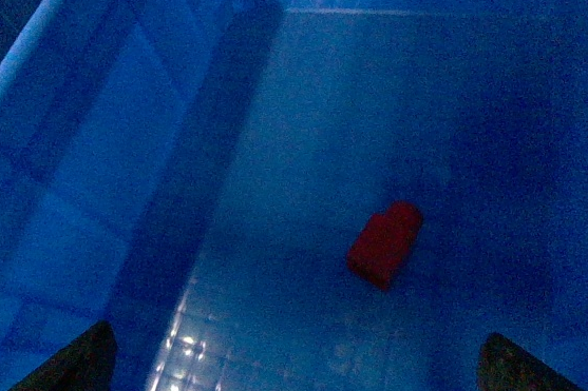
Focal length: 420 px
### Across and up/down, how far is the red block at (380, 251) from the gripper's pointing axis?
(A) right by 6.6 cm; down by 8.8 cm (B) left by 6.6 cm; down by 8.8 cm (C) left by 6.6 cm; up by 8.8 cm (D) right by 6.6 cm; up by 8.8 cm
A

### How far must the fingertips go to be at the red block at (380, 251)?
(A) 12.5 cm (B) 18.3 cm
B

